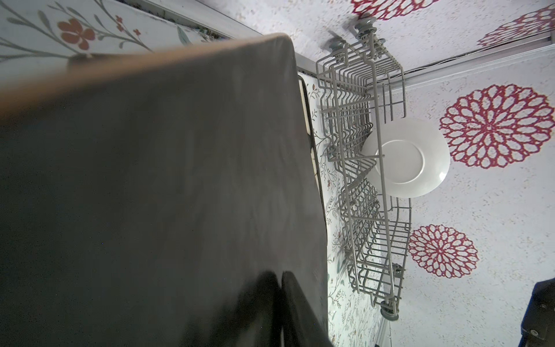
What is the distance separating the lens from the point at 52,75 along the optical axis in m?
0.110

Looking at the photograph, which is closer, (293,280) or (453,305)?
(293,280)

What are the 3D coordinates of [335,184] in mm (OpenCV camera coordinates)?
(154, 25, 401)

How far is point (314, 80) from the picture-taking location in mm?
346

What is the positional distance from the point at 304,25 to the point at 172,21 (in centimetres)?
19.9

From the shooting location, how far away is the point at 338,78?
42.5 cm

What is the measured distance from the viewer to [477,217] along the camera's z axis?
0.575 metres

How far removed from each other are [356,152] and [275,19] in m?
0.367

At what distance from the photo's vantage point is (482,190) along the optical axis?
56.1 centimetres

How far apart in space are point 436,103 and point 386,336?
0.791m

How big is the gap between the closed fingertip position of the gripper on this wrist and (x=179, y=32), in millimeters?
190

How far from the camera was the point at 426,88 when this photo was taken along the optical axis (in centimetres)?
60.0

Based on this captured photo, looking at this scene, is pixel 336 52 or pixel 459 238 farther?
pixel 459 238

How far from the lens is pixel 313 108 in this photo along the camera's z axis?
0.341m

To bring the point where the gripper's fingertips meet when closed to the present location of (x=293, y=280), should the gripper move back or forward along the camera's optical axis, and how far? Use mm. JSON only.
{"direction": "back", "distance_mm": 19}

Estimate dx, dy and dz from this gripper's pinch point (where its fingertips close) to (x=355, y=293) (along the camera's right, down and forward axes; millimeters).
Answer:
(234, 229, 384)

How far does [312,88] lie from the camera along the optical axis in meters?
0.339

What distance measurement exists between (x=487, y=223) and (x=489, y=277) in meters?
0.157

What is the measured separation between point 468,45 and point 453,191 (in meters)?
0.378

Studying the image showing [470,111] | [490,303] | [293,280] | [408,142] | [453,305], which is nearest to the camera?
[293,280]

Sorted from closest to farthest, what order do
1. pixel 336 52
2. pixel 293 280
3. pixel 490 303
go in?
pixel 293 280
pixel 336 52
pixel 490 303

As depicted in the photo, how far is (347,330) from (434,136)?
44.2cm

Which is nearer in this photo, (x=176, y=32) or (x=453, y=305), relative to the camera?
(x=176, y=32)

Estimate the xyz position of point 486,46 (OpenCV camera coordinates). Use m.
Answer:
(0.571, -0.295, 0.490)

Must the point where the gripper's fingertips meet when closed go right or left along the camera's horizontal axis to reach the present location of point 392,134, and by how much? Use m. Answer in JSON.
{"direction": "right", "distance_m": 0.314}

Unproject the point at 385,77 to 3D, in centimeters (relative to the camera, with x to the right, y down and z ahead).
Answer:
(39.7, -28.0, 61.4)

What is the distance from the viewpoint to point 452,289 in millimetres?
641
